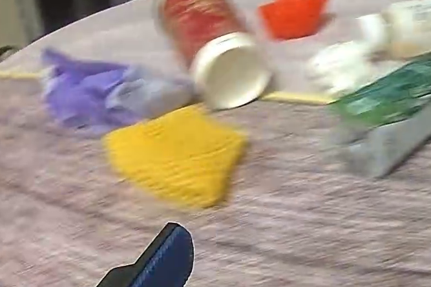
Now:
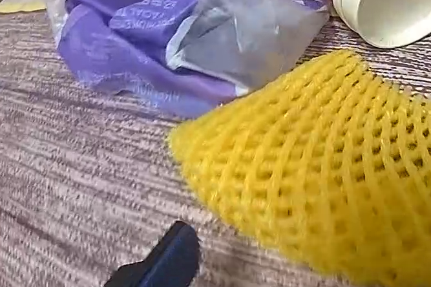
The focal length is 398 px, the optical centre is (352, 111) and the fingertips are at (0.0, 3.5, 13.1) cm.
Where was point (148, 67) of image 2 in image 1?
[96, 109]
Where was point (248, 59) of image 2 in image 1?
[147, 107]
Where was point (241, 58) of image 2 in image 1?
[144, 106]
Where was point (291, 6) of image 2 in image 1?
[173, 83]
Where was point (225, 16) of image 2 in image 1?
[139, 85]
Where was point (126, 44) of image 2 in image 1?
[86, 96]
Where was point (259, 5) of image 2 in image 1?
[155, 81]
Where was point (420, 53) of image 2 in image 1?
[242, 111]
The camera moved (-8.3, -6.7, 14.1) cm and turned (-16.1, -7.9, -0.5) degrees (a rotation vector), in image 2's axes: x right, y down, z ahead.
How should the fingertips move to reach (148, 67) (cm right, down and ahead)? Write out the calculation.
Match in image 1: (96, 109)
Lens distortion: too large to triangulate
Depth ~ 15.6 cm
Right of the camera ~ -8.9 cm
Down from the camera ~ -1.9 cm
From the fingertips = (right, down, depth) - fingertips = (-8.9, -1.9, 15.6) - (0.0, 3.5, 13.1) = (-8.9, -5.4, 2.5) cm
Between the fingers? no
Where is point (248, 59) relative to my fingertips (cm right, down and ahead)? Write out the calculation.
Match in image 1: (147, 107)
Lens distortion: large, but it has little effect on this depth
With the camera's turn undone = (147, 107) rotated by (16.1, 7.9, 0.5) degrees = (206, -6)
Parallax in y = -6 - 59 = -65 px
Pixels from centre = -6 - 111 = -117 px
Depth = (focal length * move down - pixels from centre * move ahead) / parallax = (398 * (-6.7) - (-117) * 14.1) / (-65) = (-2666.6 - (-1649.7)) / (-65) = -1016.9 / (-65) = 15.6 cm
Right of the camera = (x - centre x) * depth / focal length = (248 - 352) * 15.6 / 398 = -4.1 cm
Down from the camera = (y - centre y) * depth / focal length = (59 - 111) * 15.6 / 398 = -2.0 cm
From the fingertips = (right, down, depth) - fingertips = (-4.1, -2.0, 15.6) - (0.0, 3.5, 13.1) = (-4.1, -5.5, 2.5) cm
Between the fingers? no
